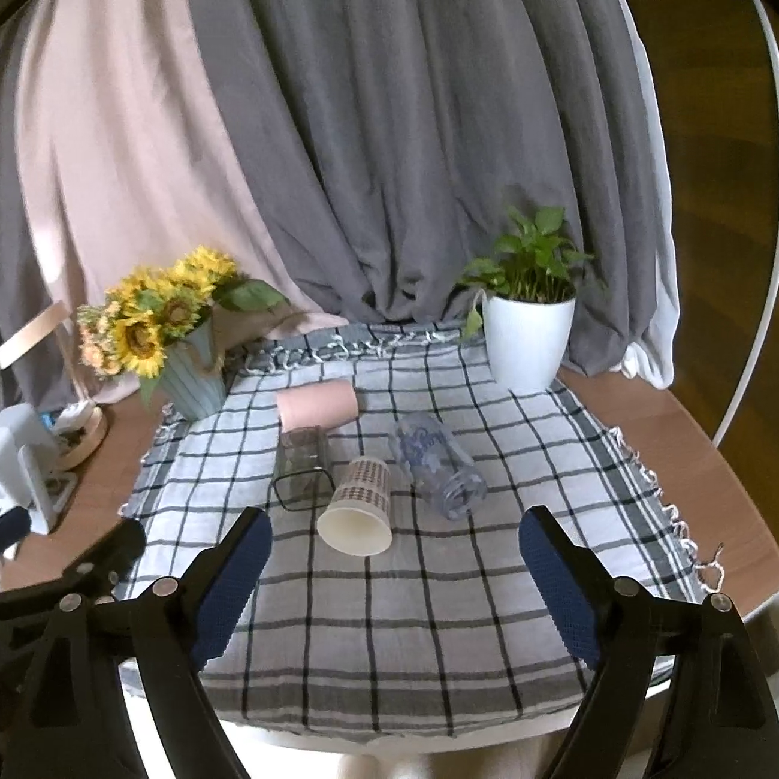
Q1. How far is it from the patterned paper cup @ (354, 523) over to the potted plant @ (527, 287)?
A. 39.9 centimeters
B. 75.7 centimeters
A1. A. 39.9 centimeters

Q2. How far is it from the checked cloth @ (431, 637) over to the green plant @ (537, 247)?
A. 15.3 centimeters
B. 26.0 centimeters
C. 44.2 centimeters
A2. C. 44.2 centimeters

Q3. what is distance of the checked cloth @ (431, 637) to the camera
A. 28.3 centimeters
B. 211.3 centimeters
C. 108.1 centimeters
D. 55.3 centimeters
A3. A. 28.3 centimeters

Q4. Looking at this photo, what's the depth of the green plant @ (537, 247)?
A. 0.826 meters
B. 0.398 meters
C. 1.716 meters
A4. B. 0.398 meters

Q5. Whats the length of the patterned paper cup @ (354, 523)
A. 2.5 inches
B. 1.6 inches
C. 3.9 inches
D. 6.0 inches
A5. C. 3.9 inches

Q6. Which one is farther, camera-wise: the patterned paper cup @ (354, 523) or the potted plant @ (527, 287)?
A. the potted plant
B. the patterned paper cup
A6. A. the potted plant

